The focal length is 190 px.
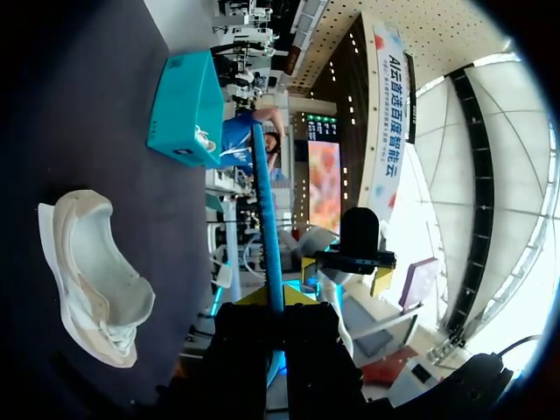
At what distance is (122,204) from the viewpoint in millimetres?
284

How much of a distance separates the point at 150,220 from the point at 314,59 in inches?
332.61

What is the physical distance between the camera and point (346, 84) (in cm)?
534.4

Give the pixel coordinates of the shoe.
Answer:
[87,276]

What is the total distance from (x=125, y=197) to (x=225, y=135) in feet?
3.92

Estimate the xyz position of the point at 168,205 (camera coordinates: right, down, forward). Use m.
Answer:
(-0.353, -0.030, 0.522)

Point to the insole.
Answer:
[267,219]

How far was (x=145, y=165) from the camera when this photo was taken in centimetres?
36.9

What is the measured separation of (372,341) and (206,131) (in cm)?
345.2

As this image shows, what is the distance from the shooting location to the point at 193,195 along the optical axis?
79.1cm

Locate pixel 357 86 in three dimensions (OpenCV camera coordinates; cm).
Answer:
(266.1, -430.2, 469.3)

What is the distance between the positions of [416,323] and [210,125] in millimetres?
3370

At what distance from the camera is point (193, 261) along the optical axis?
758 mm

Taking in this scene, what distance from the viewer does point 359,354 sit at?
6.739 ft

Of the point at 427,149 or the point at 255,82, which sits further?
the point at 255,82

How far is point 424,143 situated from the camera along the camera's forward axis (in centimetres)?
402.9

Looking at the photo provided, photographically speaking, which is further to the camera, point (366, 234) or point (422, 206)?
point (422, 206)

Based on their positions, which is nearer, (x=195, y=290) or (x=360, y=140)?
(x=195, y=290)

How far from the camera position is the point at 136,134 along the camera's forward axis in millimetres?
302
